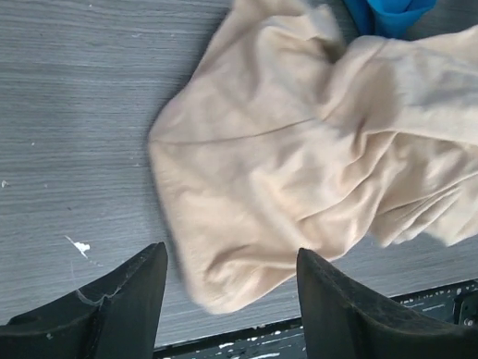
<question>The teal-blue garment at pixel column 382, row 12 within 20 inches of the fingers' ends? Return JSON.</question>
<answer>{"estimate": true}</answer>
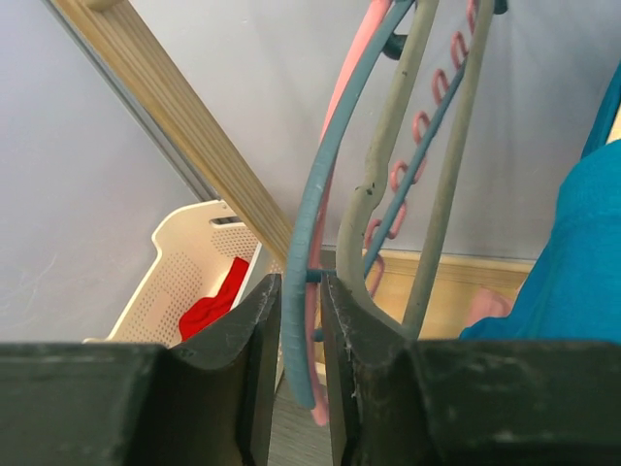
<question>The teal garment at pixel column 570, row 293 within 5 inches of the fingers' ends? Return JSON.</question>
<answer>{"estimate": true}</answer>
